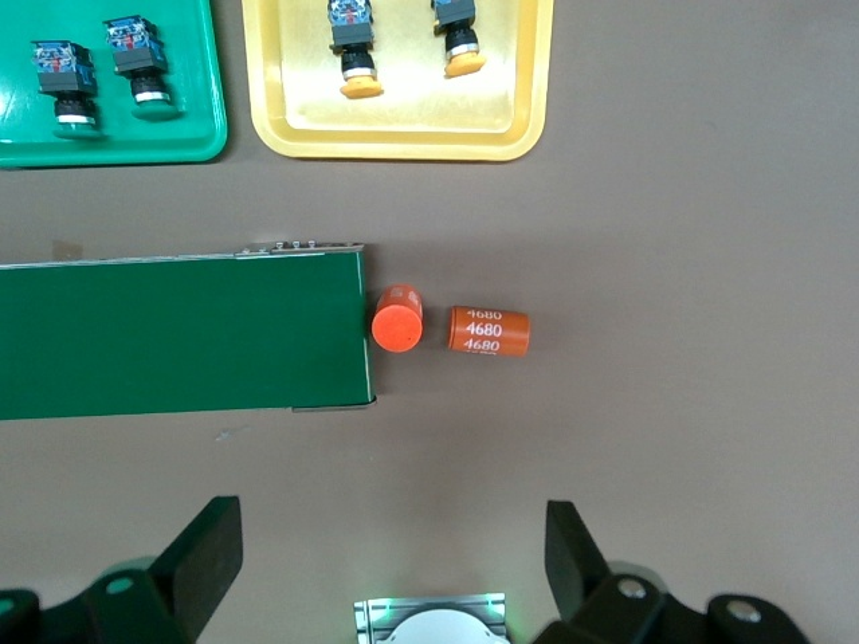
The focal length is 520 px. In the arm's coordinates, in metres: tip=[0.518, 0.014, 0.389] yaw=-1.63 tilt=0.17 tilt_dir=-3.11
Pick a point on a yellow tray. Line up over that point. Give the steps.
Yellow tray: at (485, 114)
Where the gripper would land: (412, 276)
Gap right in the picture ≈ 0.072 m
Gap up in the picture ≈ 0.158 m
Picture right, in the arm's axes = (cos(yaw), sin(yaw)) = (cos(-1.63), sin(-1.63)) = (-0.059, -0.998)
Picture up, in the arm's axes = (-sin(yaw), cos(yaw)) = (0.998, -0.059)
Move = gap right × picture right + gap up × picture up = 0.072 × (-0.059, -0.998) + 0.158 × (0.998, -0.059) = (0.153, -0.081) m
Target = tip + move = (0.518, 0.014) + (0.153, -0.081) = (0.671, -0.067) m
Distance to move = √(0.153² + (-0.081)²) = 0.173 m
Lined up before the move (within 0.02 m)? 0.173 ≥ 0.02, so no
